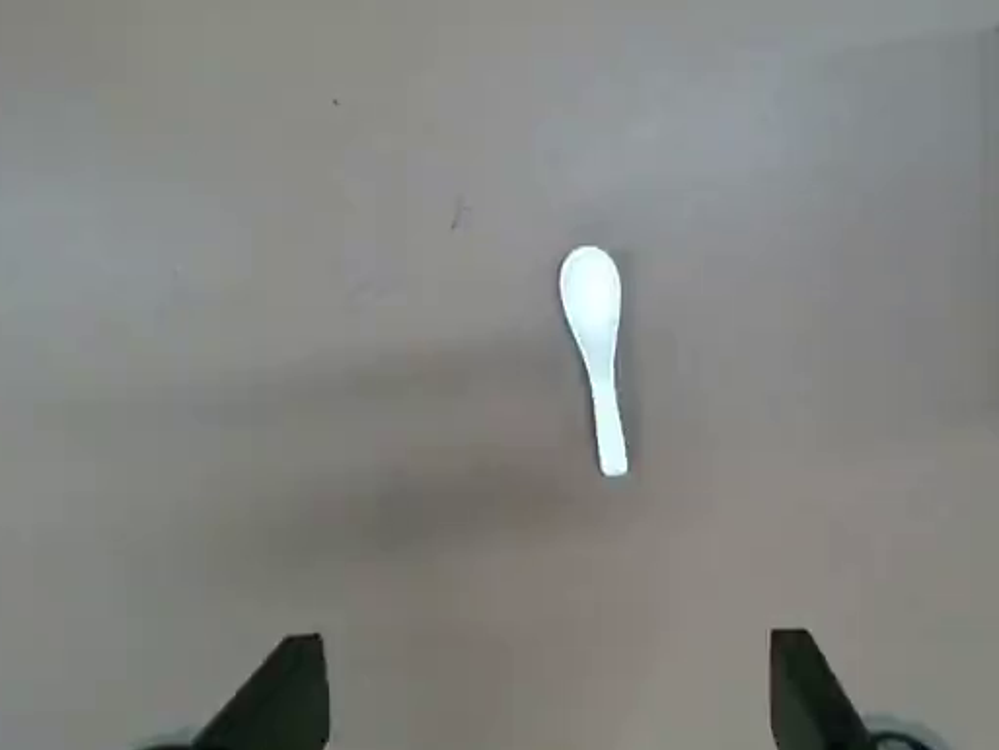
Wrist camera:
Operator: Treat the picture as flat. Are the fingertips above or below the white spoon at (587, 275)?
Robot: Below.
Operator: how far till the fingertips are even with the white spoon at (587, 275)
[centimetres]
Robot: 31.2 cm forward.
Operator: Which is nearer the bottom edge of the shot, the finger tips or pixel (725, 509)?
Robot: The finger tips.
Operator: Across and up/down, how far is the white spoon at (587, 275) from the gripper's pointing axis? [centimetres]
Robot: 0.2 cm right, 7.7 cm up.
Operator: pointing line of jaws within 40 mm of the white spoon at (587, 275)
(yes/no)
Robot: no
